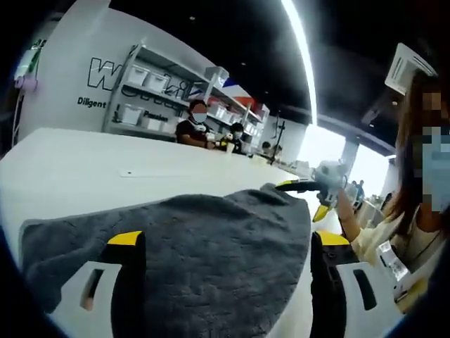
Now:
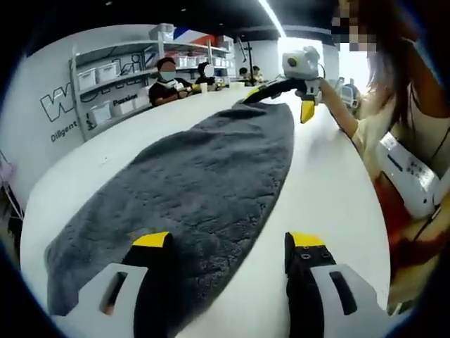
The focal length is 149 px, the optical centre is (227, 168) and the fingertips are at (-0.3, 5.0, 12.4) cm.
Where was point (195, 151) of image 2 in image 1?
[231, 224]
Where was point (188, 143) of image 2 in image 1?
[225, 212]
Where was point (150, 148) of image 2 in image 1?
[187, 198]
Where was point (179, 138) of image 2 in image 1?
[217, 203]
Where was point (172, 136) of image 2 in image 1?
[211, 198]
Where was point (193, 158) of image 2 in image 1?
[230, 230]
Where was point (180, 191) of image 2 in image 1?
[219, 261]
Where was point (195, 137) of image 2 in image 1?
[232, 209]
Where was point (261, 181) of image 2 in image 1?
[291, 273]
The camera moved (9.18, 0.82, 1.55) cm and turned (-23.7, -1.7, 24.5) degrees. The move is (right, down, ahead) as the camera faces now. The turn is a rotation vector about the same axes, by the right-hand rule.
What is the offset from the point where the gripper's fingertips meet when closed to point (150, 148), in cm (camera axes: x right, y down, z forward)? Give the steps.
Match in image 1: (187, 198)
Lens distortion: too large to triangulate
Depth by eye ≈ 26.2 cm
Right of the camera ≈ -15.0 cm
Down from the camera ≈ -4.0 cm
Offset = (right, down, depth) - fingertips = (-15.0, -4.0, 26.2) - (-0.3, 5.0, 12.4) = (-14.7, -9.0, 13.8) cm
If I closed now, would that point be between the fingertips? no
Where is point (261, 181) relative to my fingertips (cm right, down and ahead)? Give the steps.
Match in image 1: (291, 273)
Lens distortion: too large to triangulate
Depth by eye ≈ 18.5 cm
Right of the camera = (x - centre x) · depth / focal length = (261 - 227) · 18.5 / 149 = 4.2 cm
Down from the camera = (y - centre y) · depth / focal length = (181 - 168) · 18.5 / 149 = 1.6 cm
Offset = (right, down, depth) - fingertips = (4.2, 1.6, 18.5) - (-0.3, 5.0, 12.4) = (4.5, -3.4, 6.1) cm
If I closed now, would that point be between the fingertips? no
